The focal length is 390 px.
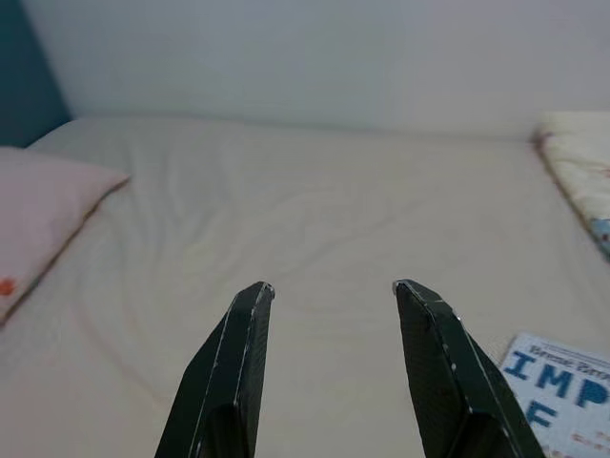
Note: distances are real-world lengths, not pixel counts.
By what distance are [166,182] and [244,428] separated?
813mm

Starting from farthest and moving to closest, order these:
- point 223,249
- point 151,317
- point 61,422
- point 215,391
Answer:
point 223,249, point 151,317, point 61,422, point 215,391

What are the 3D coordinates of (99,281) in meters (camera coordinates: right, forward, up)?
(-0.324, 0.609, -0.082)

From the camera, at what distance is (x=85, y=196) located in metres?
0.726

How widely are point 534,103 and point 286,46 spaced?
0.591m

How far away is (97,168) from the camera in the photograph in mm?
788

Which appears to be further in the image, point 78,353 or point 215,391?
point 78,353

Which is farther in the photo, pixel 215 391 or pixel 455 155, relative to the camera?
pixel 455 155

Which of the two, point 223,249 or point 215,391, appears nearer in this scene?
point 215,391

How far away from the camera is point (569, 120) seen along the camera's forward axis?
2.910ft

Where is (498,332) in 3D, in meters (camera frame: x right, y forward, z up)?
(0.258, 0.527, -0.139)

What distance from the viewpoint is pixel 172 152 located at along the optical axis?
0.905 metres

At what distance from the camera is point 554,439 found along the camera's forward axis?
1.313 feet

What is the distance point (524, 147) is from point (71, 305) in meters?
0.984

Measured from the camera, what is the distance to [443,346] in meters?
0.078

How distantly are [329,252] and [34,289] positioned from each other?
1.518ft

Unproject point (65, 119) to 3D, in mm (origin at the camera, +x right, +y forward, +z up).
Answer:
(-655, 1057, 295)

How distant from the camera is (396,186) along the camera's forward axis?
2.661ft

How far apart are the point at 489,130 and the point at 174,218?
30.01 inches

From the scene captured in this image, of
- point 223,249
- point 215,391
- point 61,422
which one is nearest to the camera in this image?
point 215,391

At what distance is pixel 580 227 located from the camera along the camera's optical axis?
0.708 metres

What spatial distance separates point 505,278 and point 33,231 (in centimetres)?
74.4

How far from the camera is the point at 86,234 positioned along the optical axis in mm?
702
